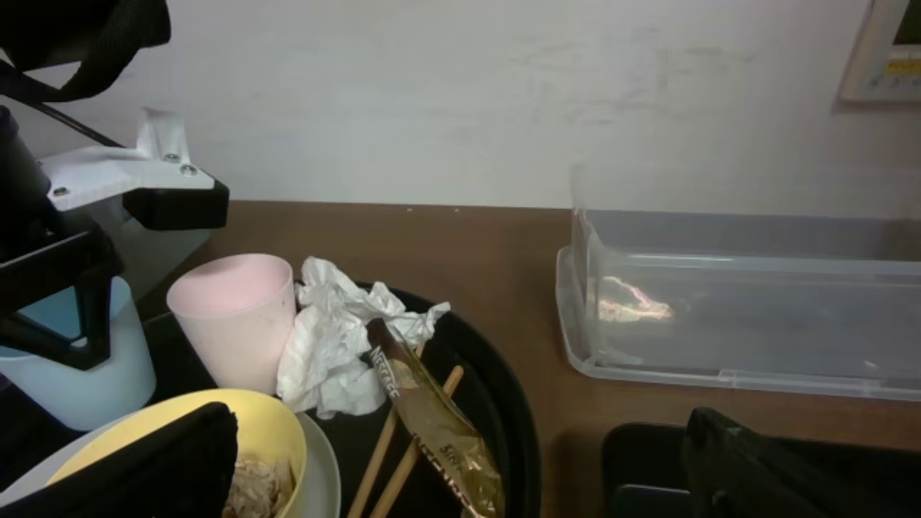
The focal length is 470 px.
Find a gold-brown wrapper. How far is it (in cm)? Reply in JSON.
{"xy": [452, 445], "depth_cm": 26.2}
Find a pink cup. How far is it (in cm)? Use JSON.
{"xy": [232, 297], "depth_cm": 33.4}
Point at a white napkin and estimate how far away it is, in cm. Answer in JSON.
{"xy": [327, 380], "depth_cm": 31.1}
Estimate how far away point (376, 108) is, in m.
0.584
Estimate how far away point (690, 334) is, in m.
0.373
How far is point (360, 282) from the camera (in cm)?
46.7
